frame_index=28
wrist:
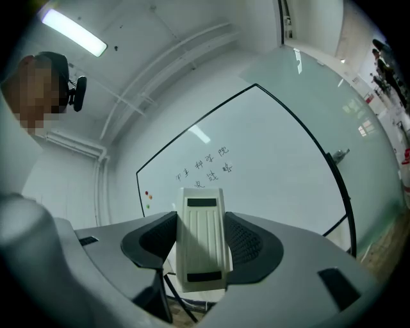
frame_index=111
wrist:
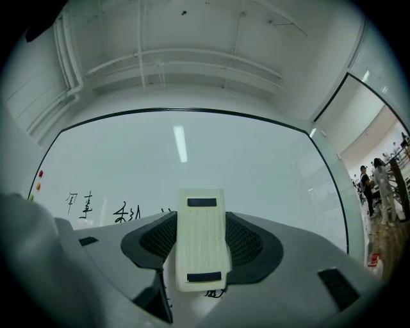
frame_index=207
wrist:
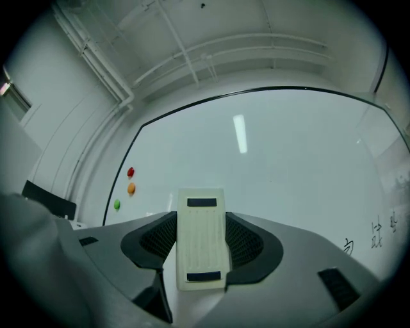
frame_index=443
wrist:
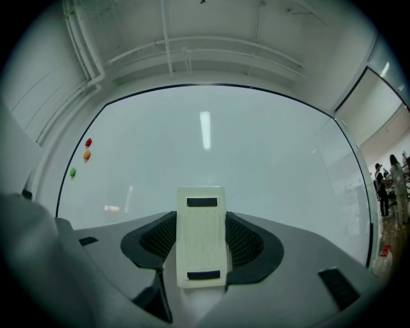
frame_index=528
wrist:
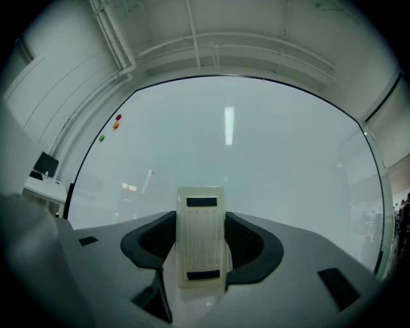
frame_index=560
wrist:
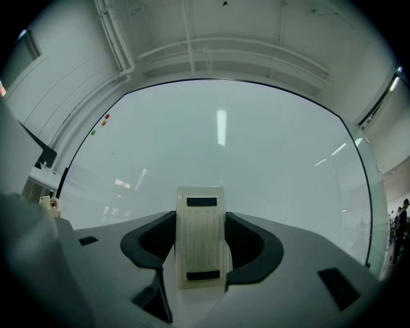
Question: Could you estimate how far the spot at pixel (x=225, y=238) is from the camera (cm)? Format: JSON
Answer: {"estimate_cm": 8.3}

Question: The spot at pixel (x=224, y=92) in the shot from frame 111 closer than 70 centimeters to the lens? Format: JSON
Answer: {"estimate": false}

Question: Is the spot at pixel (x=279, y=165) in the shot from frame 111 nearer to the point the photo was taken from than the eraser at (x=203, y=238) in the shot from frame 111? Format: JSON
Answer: {"estimate": false}

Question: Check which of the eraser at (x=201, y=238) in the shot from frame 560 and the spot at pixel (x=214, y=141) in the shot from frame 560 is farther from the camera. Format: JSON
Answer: {"estimate": "spot at pixel (x=214, y=141) in the shot from frame 560"}

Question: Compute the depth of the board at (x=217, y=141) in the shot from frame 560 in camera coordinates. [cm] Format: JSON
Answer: {"estimate_cm": 16.6}

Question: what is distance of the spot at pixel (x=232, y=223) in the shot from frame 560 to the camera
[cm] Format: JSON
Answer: {"estimate_cm": 7.8}

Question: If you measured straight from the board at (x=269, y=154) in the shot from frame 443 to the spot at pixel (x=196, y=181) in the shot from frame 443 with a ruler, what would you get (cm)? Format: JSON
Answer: {"estimate_cm": 13.2}

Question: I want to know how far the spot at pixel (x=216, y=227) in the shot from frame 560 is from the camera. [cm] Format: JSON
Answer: {"estimate_cm": 8.8}

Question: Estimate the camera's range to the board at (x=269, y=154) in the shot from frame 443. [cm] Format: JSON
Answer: {"estimate_cm": 15.1}

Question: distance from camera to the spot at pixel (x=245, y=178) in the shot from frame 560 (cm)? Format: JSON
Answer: {"estimate_cm": 13.1}

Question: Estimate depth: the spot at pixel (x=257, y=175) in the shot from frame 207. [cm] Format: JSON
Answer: {"estimate_cm": 12.2}

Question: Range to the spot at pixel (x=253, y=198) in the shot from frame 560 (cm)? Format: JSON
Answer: {"estimate_cm": 11.7}

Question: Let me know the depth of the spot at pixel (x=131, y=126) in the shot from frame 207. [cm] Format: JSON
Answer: {"estimate_cm": 155.0}

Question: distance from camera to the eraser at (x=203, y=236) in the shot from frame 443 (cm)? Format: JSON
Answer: {"estimate_cm": 8.2}

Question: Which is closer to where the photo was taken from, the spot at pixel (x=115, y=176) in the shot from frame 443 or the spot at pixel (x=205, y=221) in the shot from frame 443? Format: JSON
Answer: {"estimate": "spot at pixel (x=205, y=221) in the shot from frame 443"}

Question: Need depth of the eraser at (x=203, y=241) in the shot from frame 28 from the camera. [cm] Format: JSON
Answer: {"estimate_cm": 8.7}

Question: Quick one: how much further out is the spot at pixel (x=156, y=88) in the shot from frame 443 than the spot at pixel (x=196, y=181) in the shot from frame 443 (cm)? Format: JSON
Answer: {"estimate_cm": 14.6}

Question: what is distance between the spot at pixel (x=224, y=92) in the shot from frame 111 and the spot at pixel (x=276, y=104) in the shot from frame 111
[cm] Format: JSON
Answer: {"estimate_cm": 111.0}

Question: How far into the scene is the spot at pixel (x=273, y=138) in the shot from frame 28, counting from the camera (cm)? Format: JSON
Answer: {"estimate_cm": 39.5}

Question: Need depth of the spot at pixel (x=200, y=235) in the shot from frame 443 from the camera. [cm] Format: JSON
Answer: {"estimate_cm": 8.3}

